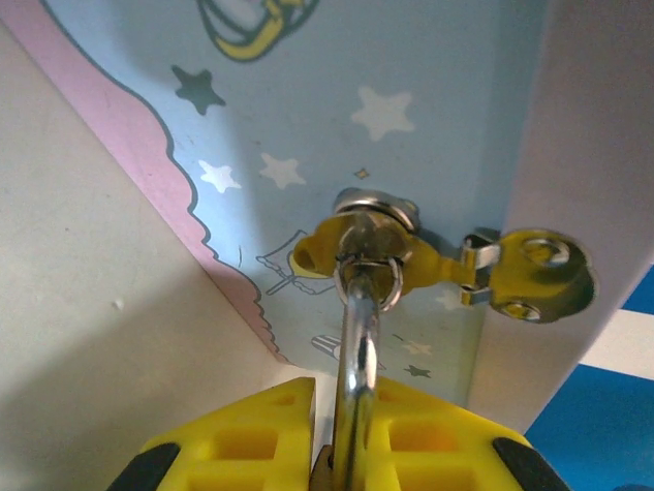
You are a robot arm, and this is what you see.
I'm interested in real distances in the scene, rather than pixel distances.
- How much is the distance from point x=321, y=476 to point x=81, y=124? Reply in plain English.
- A string stretched from point x=321, y=476 to point x=81, y=124 would measure 0.069 meters.
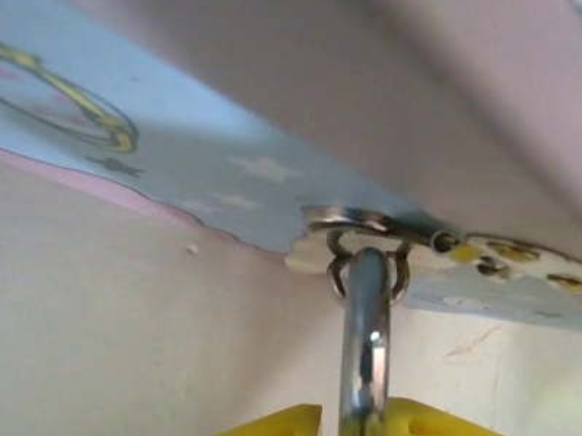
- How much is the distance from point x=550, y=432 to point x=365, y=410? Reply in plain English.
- A string stretched from point x=550, y=432 to point x=365, y=410 would measure 0.202 meters.
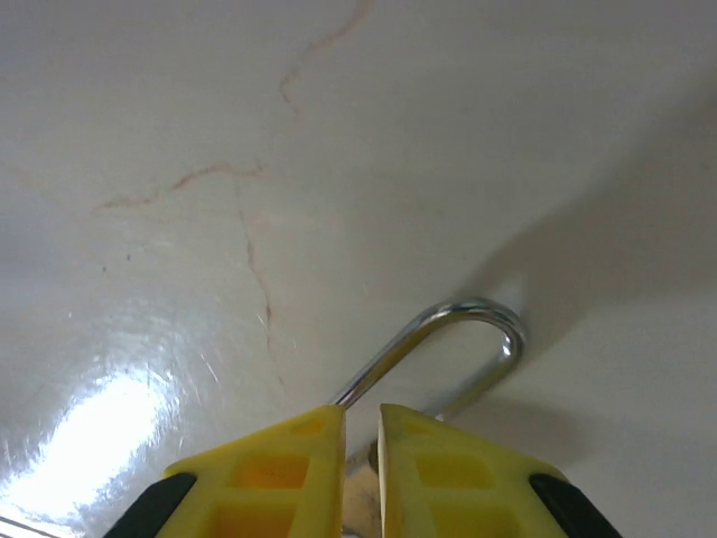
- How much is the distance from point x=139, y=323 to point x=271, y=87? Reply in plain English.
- A string stretched from point x=139, y=323 to point x=271, y=87 would measure 0.079 meters.
